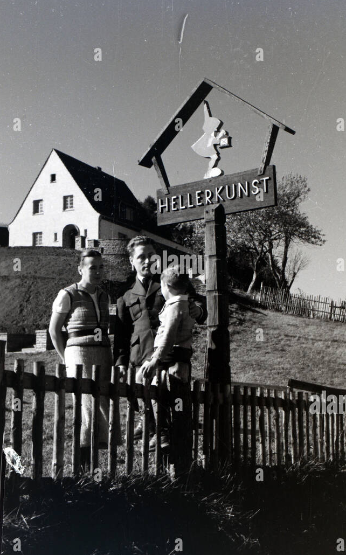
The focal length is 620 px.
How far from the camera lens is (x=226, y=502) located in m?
4.83

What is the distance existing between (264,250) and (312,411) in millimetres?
2356

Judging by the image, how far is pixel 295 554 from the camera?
193 inches

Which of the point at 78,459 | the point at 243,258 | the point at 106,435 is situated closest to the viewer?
the point at 78,459

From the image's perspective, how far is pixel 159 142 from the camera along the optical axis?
6.52 metres

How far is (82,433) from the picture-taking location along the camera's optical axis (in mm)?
5029

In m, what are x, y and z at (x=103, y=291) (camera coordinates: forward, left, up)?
(5.35, 0.60, -0.12)

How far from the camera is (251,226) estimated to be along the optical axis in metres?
8.27

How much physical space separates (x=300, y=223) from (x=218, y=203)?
167 cm

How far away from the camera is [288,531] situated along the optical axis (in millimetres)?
5112

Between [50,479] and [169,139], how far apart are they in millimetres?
3817

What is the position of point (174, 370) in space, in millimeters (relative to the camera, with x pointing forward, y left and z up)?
(5192, -16, -776)

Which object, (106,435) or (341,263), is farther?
(341,263)

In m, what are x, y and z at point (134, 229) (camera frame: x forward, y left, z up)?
(6.64, 0.41, 0.51)

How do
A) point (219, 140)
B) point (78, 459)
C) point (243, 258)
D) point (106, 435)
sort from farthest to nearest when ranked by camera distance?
point (243, 258) > point (219, 140) > point (106, 435) > point (78, 459)

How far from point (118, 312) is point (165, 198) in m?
1.49

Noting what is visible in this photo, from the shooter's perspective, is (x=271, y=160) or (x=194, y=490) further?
(x=271, y=160)

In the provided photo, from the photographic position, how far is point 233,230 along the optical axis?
27.1ft

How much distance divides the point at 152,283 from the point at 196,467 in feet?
5.38

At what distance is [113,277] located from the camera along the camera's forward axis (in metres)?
6.71

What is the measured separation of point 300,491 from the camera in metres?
5.54

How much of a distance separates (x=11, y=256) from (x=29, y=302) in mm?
1624
